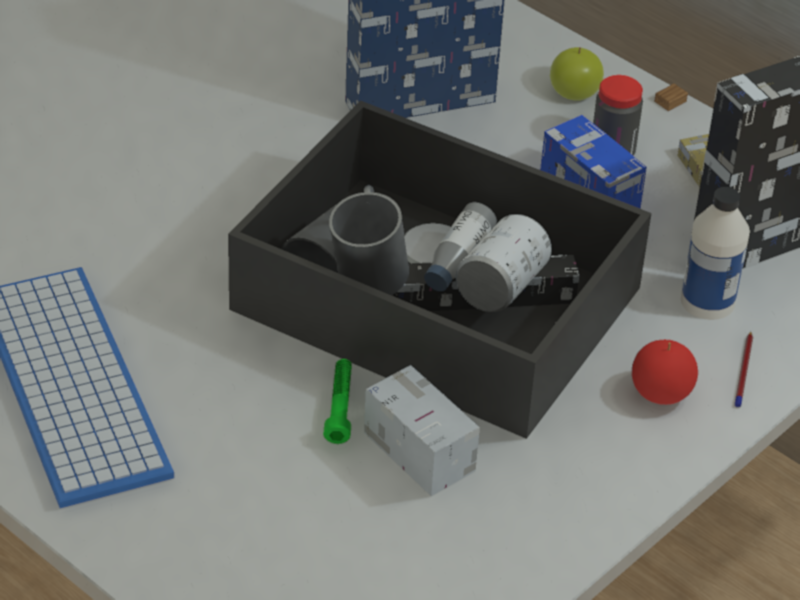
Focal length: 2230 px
<question>Let me know whether the bolt @ x=339, y=405 is farther from the camera than 5 m.</question>
<answer>no</answer>
<question>Between the keyboard @ x=76, y=390 and the block @ x=671, y=97, which is nearer the lens?</question>
<answer>keyboard</answer>
<question>What's the camera's distance to the can @ x=503, y=263, in m? Roughly is fine.</question>
<answer>2.5</answer>
